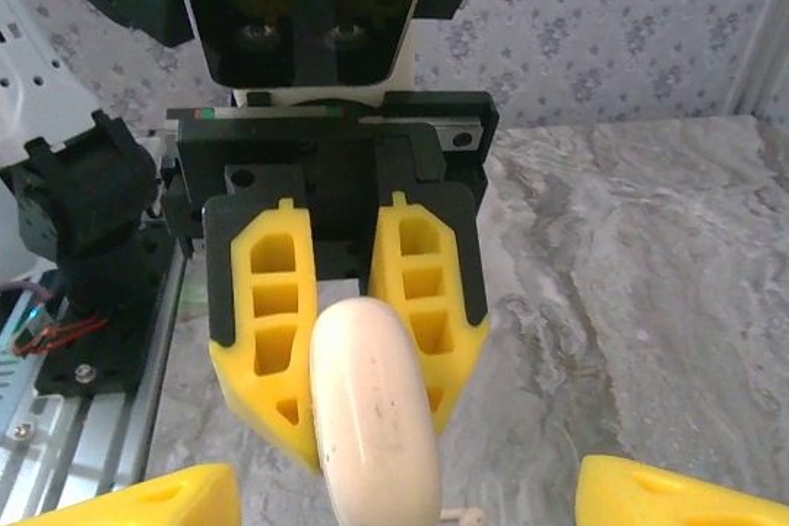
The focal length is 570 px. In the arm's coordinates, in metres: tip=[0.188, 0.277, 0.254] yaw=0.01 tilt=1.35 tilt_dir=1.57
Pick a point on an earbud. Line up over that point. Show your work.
Earbud: at (474, 523)
Where the gripper would land: (406, 520)
Offset right in the image ≈ 0.048 m
Offset up in the image ≈ 0.114 m
Image right, in the arm's axes = (cos(yaw), sin(yaw)) = (cos(0.01), sin(0.01)) = (1.000, 0.010)
Image up, in the arm's axes = (-sin(yaw), cos(yaw)) = (-0.010, 1.000)
Move = offset right × image right + offset up × image up = 0.048 × (1.000, 0.010) + 0.114 × (-0.010, 1.000) = (0.047, 0.114) m
Goal = tip + move = (0.188, 0.277) + (0.047, 0.114) = (0.235, 0.391) m
Length of the move = √(0.047² + 0.114²) = 0.123 m
Lined up before the move (within 0.02 m)? 0.123 ≥ 0.02, so no
